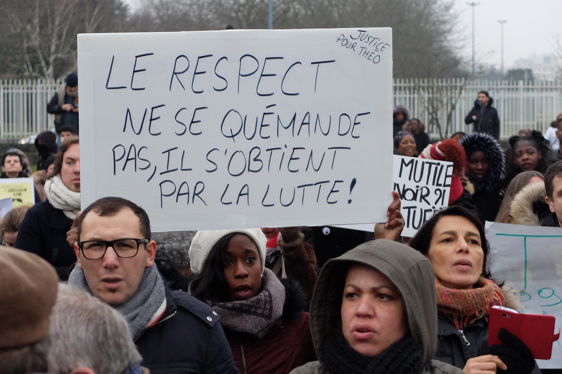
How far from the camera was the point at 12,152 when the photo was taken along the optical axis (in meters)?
7.62

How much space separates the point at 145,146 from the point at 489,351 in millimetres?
1743

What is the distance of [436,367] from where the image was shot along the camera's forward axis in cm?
227

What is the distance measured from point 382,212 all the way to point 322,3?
25930mm

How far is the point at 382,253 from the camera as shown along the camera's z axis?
217 cm

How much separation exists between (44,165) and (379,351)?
6.61 metres

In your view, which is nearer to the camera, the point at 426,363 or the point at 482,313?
the point at 426,363

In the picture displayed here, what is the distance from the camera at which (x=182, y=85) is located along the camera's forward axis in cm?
322

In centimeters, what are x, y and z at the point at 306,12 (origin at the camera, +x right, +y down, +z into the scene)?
(106, -713, 2798)

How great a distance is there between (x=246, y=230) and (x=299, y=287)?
0.40 meters

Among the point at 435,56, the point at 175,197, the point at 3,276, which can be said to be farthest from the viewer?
the point at 435,56

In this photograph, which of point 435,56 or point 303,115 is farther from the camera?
point 435,56

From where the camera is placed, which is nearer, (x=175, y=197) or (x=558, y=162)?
(x=175, y=197)

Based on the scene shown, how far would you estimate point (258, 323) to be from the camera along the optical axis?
10.1 ft

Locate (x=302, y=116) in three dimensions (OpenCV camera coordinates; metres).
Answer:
(0.10, -0.33, 3.27)

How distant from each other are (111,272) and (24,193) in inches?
178

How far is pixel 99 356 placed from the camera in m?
1.66

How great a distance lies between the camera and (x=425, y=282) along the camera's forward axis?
2191 mm

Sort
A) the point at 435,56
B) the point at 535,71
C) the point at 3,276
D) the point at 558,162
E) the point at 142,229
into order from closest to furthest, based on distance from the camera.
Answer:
the point at 3,276 < the point at 142,229 < the point at 558,162 < the point at 435,56 < the point at 535,71

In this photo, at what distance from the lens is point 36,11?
2866cm

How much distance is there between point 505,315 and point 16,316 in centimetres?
177

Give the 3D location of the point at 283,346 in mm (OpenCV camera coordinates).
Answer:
(12, 725, 3125)

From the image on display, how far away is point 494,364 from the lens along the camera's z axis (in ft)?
8.24
